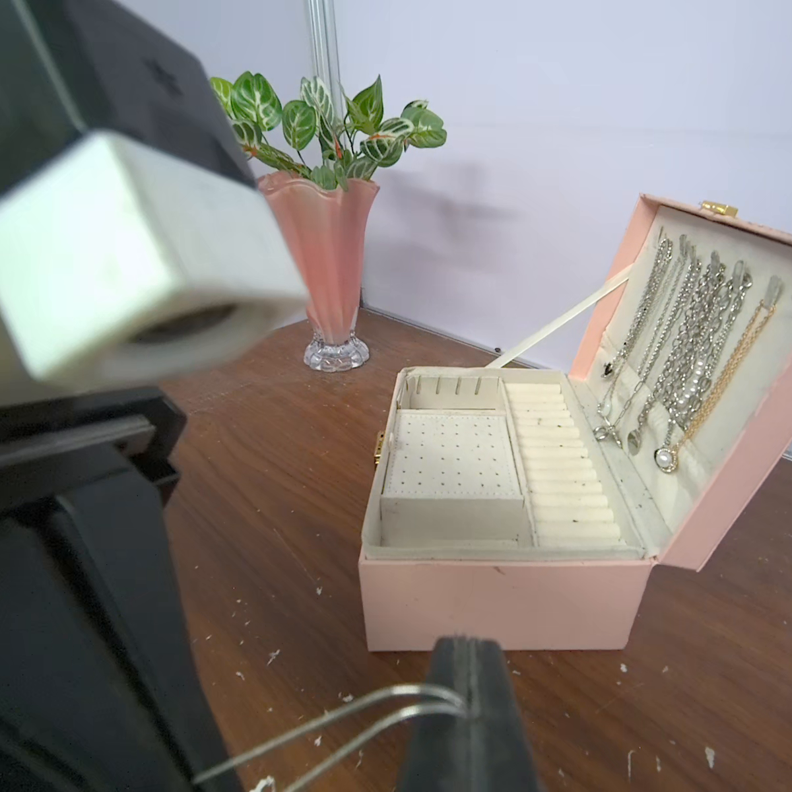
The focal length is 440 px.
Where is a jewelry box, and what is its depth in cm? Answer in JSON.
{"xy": [522, 523], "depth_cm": 30.6}
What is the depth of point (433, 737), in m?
0.067
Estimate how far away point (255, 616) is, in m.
0.316
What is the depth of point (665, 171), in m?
0.506
